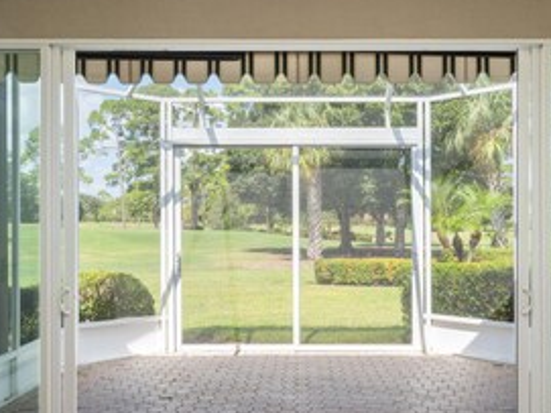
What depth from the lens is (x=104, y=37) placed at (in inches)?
171

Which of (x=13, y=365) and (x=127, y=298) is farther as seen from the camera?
(x=127, y=298)

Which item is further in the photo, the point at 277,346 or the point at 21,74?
the point at 277,346

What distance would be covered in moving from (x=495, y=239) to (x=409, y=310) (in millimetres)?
1099

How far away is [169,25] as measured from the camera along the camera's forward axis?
14.3 ft

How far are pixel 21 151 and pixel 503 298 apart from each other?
4.93 m

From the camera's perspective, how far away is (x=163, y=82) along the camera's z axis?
551 cm

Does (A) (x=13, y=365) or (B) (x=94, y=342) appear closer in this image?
(A) (x=13, y=365)

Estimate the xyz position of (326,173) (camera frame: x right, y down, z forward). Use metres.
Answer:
(0.51, -0.32, 7.76)

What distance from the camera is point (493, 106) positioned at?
759cm

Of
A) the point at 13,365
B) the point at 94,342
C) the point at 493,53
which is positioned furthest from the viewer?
the point at 94,342

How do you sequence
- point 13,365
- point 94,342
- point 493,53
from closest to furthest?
point 13,365, point 493,53, point 94,342

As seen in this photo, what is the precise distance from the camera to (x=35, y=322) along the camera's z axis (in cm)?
438

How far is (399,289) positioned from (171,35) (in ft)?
13.9

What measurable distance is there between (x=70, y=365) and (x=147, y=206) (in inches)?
136

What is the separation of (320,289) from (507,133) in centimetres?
237

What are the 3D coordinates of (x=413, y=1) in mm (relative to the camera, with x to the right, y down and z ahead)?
(762, -1124, 4326)

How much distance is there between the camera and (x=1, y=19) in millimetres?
4375

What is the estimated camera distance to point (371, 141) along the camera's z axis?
7.75m

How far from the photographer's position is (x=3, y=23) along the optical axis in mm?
4373

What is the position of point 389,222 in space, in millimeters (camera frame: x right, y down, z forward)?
(1136, 167, 7744)

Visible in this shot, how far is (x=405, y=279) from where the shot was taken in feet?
25.4

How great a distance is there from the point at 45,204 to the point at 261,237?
3.59m
